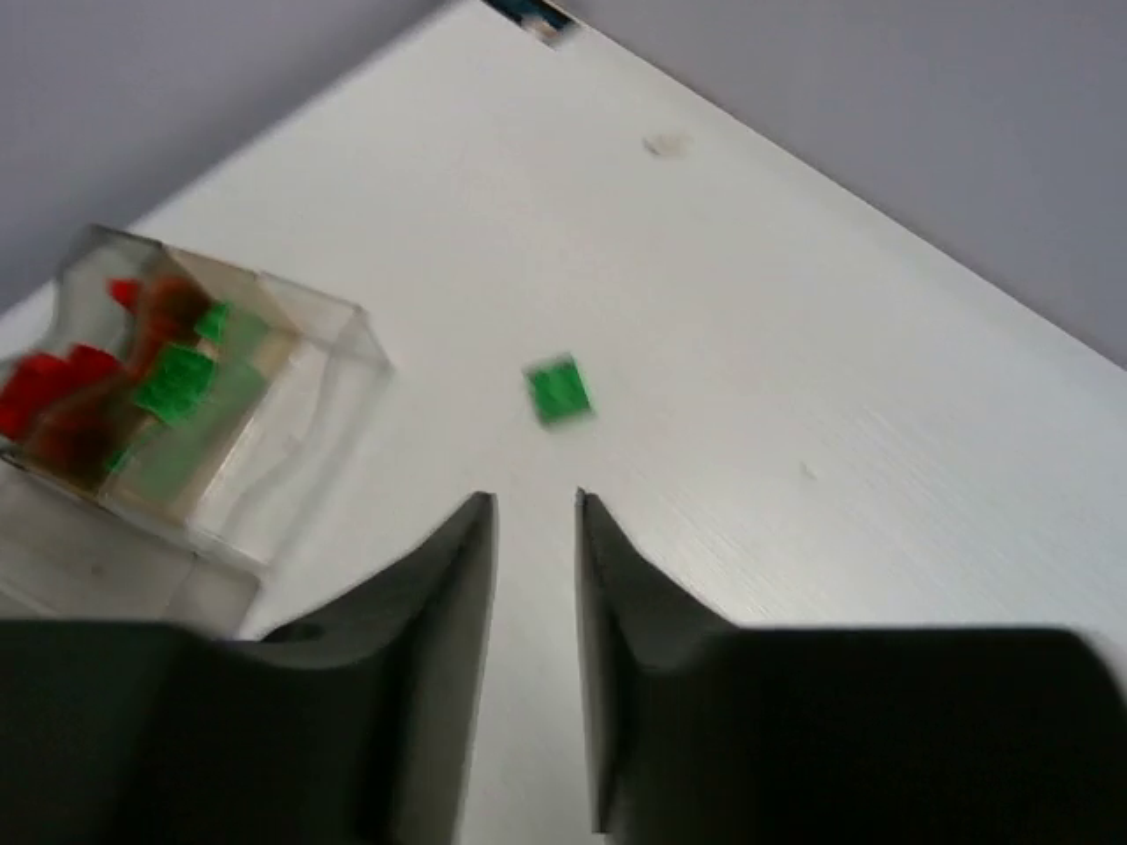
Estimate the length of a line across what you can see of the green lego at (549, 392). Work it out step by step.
Real span ≈ 3.4 cm
Opposite edges: (530, 400), (583, 381)
Apparent span = √((583 − 530)² + (400 − 381)²) = 56 px
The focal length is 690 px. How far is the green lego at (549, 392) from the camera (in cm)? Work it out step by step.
Distance = focal length × real span / apparent span = 690 × 3.4 / 56 = 41.9 cm
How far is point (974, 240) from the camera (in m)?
0.404
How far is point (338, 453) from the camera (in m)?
0.444
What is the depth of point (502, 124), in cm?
54.7
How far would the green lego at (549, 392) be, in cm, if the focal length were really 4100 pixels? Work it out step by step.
Distance = focal length × real span / apparent span = 4100 × 3.4 / 56 = 248.9 cm
